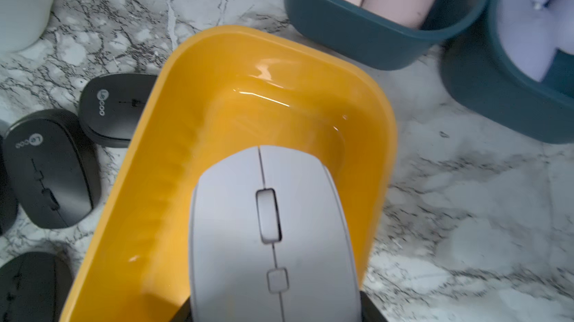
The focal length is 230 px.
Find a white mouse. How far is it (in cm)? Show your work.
Position in the image: (275, 303)
Edge pixels: (190, 271), (354, 265)
Apparent span = √((354 - 190)² + (271 - 265)²) = 164 px
Real span ≈ 5.5 cm
Depth = focal length · real span / apparent span = 230 · 5.5 / 164 = 7.7 cm
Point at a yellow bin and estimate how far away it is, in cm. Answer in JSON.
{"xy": [246, 89], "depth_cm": 21.4}
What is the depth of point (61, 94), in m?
0.222
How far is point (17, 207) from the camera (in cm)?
20.5
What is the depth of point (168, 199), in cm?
19.9
